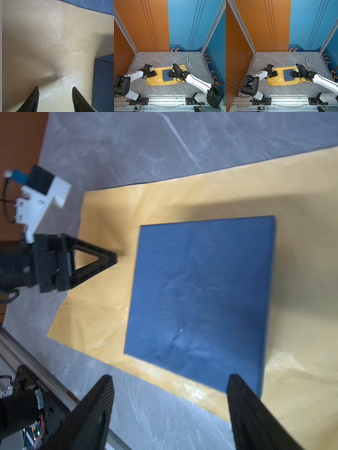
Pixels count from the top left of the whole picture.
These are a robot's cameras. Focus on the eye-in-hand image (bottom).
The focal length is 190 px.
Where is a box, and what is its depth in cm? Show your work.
Location: (197, 293)
Endpoints: (131, 294), (268, 306)
Span in pixels = √((268 - 131)² + (306 - 294)²) = 138 px
Physical span ≈ 13.2 cm
Depth = focal length × physical span / span in pixels = 190 × 13.2 / 138 = 18.2 cm
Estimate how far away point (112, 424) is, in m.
0.293
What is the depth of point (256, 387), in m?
0.138
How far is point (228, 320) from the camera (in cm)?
15.5
